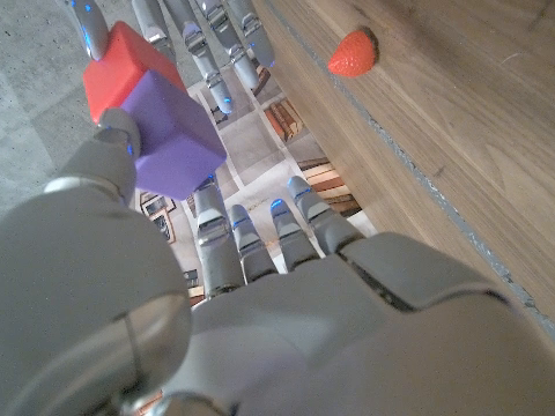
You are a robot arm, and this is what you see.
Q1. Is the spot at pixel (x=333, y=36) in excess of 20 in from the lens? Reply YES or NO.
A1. NO

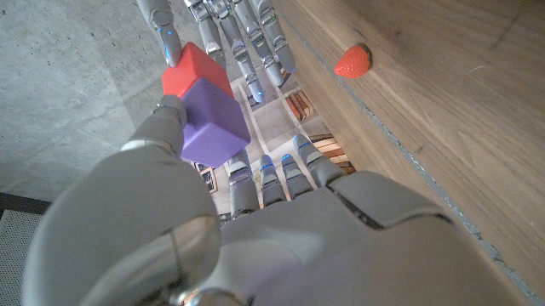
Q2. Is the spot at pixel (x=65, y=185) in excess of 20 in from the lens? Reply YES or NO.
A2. YES

